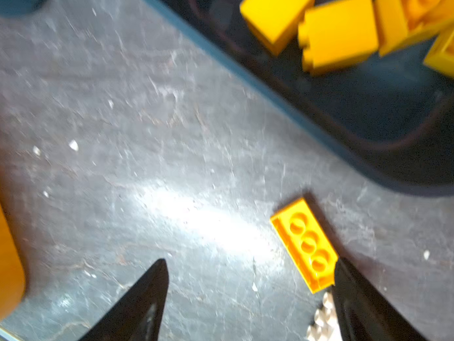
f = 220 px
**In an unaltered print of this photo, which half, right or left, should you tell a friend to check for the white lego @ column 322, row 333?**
Right.

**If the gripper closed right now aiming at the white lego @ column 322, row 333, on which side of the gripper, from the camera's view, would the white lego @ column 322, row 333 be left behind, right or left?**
Right.

